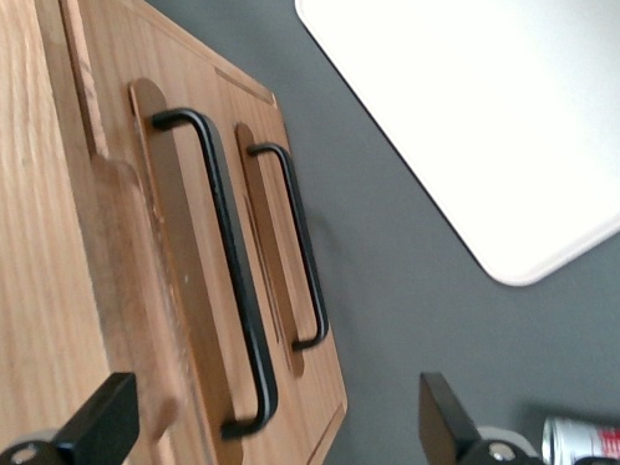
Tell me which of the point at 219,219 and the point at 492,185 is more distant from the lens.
point at 492,185
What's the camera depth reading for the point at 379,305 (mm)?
492
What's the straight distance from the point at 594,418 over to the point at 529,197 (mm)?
212
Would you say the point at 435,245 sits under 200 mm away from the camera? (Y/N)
N
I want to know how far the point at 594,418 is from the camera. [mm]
445
